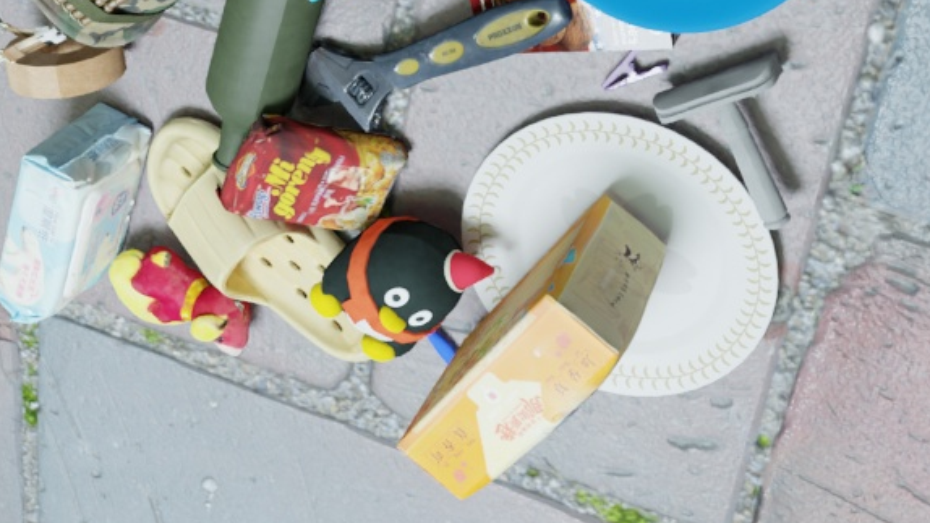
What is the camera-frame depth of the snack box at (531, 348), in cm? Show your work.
Edge pixels: (651, 232), (423, 471)
Physical span across the line of sight ≈ 23.9 cm
Span in pixels = √((651 − 423)² + (471 − 232)²) = 330 px
Focal length ≈ 1490 px
Distance from the camera = focal length × physical span ÷ span in pixels = 1490 × 23.9 ÷ 330 = 107.9 cm
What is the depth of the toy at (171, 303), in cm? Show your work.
Edge pixels: (117, 255), (244, 348)
Physical span across the line of sight ≈ 13.4 cm
Span in pixels = √((244 − 117)² + (348 − 255)²) = 157 px
Distance from the camera = focal length × physical span ÷ span in pixels = 1490 × 13.4 ÷ 157 = 127.2 cm
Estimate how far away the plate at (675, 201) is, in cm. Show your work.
Edge pixels: (463, 241), (775, 243)
Physical span across the line of sight ≈ 23.4 cm
Span in pixels = √((775 − 463)² + (243 − 241)²) = 312 px
Distance from the camera = focal length × physical span ÷ span in pixels = 1490 × 23.4 ÷ 312 = 111.8 cm
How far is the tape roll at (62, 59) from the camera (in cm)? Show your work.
Edge pixels: (2, 63), (126, 63)
Physical span across the line of sight ≈ 9.9 cm
Span in pixels = 126 − 2 = 124 px
Distance from the camera = focal length × physical span ÷ span in pixels = 1490 × 9.9 ÷ 124 = 119.0 cm
